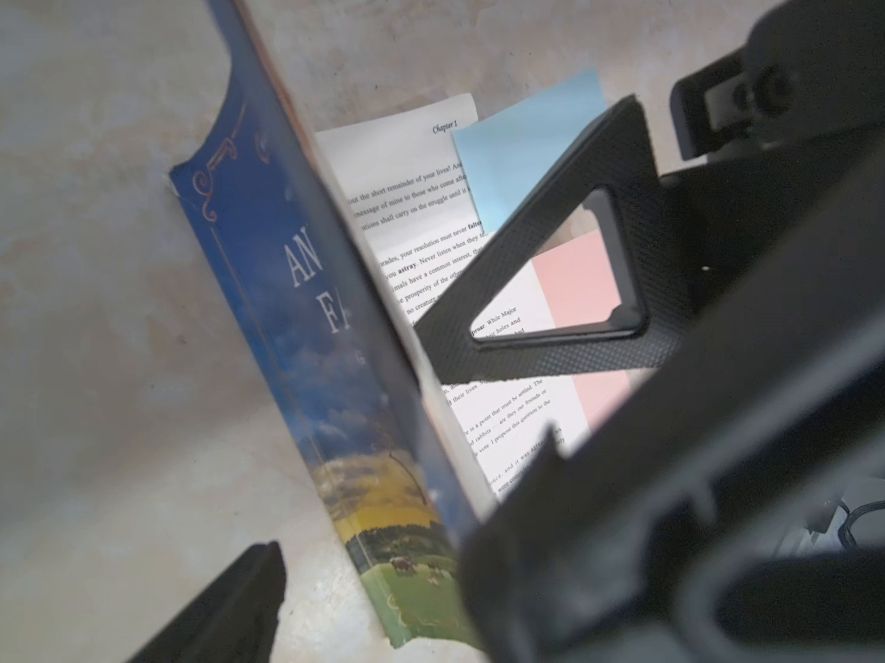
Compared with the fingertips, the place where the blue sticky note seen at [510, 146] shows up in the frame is higher.
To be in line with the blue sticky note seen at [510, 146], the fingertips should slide 4.7 centimeters right.
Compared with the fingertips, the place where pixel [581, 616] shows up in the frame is lower.
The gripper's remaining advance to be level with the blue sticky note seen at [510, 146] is 18.3 centimeters.
